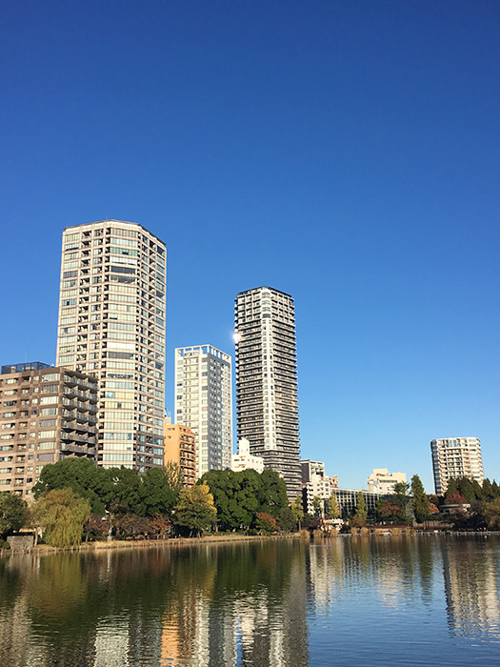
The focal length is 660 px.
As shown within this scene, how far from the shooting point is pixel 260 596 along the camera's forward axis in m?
52.2

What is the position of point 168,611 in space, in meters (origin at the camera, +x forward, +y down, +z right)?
(43.89, 18.16, -5.33)

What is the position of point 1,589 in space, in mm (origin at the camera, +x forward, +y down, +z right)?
(57214, 21759, -21084)

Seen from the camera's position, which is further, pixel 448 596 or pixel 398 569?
pixel 398 569

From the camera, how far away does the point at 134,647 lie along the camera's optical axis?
32.2 metres

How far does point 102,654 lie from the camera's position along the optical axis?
3072 centimetres

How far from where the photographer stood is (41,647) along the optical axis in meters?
32.3

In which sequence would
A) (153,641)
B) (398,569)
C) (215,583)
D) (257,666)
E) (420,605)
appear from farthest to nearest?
(398,569) > (215,583) > (420,605) > (153,641) > (257,666)

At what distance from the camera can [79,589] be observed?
186 feet

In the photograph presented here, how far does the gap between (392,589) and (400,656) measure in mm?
27191

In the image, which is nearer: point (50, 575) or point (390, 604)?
point (390, 604)

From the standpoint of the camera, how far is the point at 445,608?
44.2 meters

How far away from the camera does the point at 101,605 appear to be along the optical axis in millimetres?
46405

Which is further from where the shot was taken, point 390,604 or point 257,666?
point 390,604

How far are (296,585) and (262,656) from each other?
106 feet

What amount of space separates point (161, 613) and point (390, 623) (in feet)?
47.6

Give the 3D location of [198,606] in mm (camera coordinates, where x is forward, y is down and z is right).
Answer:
(46450, 18905, -3541)

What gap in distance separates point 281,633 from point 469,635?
9894 mm

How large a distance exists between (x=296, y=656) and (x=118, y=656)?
807 cm

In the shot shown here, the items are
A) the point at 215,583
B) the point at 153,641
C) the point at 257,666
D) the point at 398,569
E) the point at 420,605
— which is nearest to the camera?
the point at 257,666

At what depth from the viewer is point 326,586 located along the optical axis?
6077 cm

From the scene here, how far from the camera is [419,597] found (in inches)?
1972

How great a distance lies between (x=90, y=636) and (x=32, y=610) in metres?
11.4
